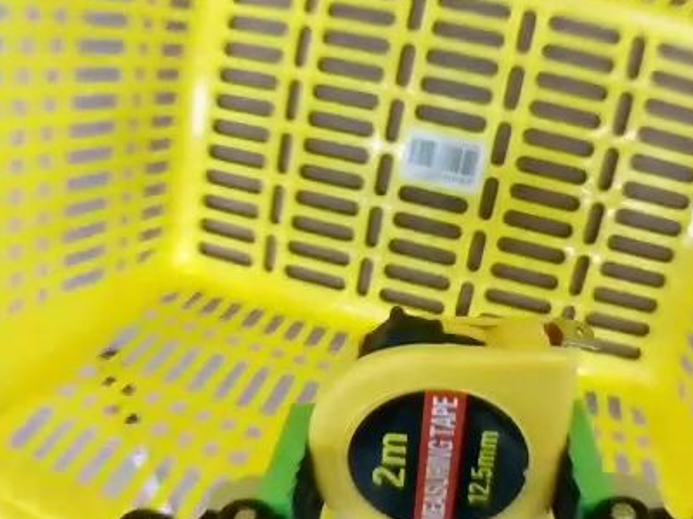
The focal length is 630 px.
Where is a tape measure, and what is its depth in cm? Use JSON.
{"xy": [432, 452], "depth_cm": 11.6}
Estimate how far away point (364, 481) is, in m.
0.118
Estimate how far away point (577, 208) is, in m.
0.301
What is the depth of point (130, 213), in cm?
29.1
